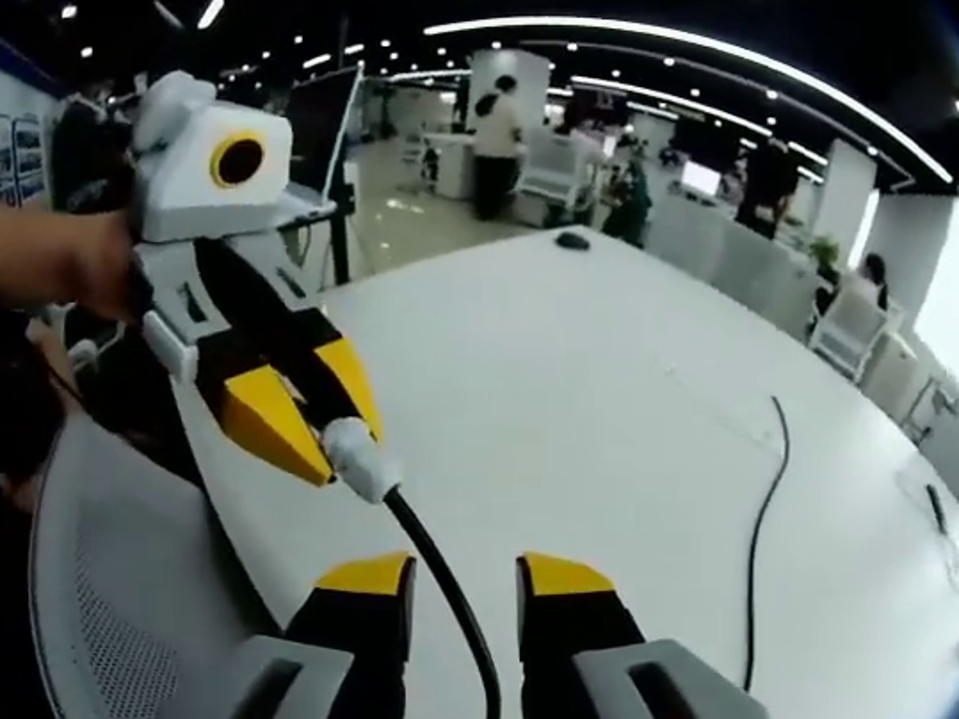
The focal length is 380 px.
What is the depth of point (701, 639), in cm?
22.0
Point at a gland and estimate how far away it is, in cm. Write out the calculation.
Pixel: (358, 456)
Endpoints: (331, 424), (386, 494)
Size in the image = sqrt((386 - 331)**2 + (494 - 424)**2) = 89 px
Actual size ~ 3.1 cm
Depth = focal length * actual size / size in the image = 380 * 3.1 / 89 = 13.2 cm
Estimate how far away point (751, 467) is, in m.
0.385
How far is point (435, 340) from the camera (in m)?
0.532
